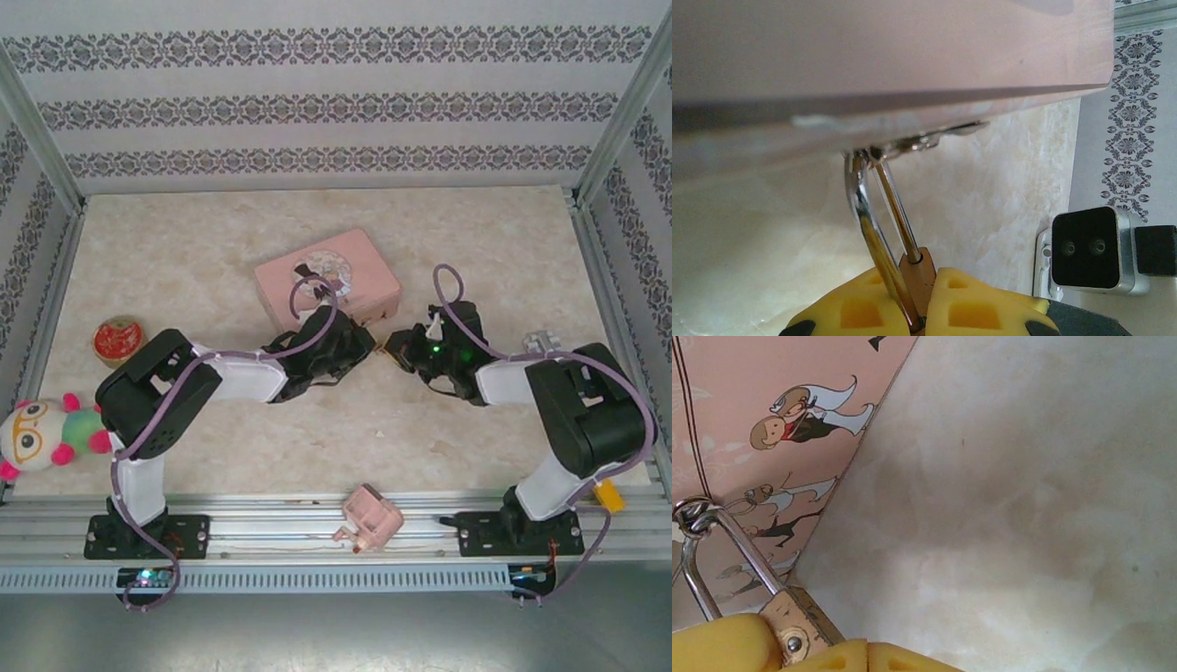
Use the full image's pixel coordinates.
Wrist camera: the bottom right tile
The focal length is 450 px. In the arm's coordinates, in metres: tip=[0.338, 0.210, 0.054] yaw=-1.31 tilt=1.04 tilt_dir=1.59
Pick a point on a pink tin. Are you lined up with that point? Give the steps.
Pink tin: at (758, 354)
Going straight down, the gripper lands at: (998, 614)
Error right in the picture ≈ -0.034 m
Error up in the picture ≈ 0.064 m
Picture right, in the arm's axes = (cos(yaw), sin(yaw)) = (cos(-1.31), sin(-1.31)) = (0.258, -0.966)
Picture up, in the arm's axes = (-sin(yaw), cos(yaw)) = (0.966, 0.258)
Move = error right · picture right + error up · picture up = -0.034 · (0.258, -0.966) + 0.064 · (0.966, 0.258) = (0.053, 0.049) m
Target = tip + move = (0.338, 0.210) + (0.053, 0.049) = (0.391, 0.259) m
Length of the move = √(0.053² + 0.049²) = 0.072 m
Lined up (within 0.02 m)? 0.072 ≥ 0.02, so no
